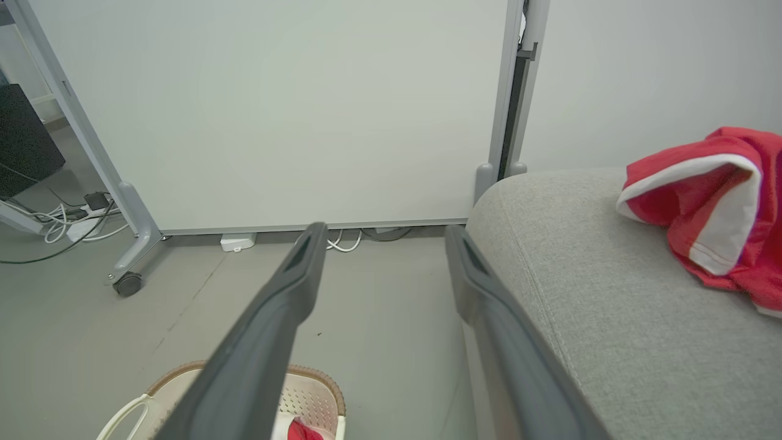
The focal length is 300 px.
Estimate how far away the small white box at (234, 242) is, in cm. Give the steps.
Real size ≈ 9.8 cm
Endpoints: (220, 243), (254, 241)
Size in the image = sqrt((254 - 220)^2 + (243 - 241)^2) = 34 px
Depth = focal length * real size / size in the image = 300 * 9.8 / 34 = 86.5 cm
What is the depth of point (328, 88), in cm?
63.4
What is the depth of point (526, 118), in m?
0.660
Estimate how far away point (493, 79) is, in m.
0.616
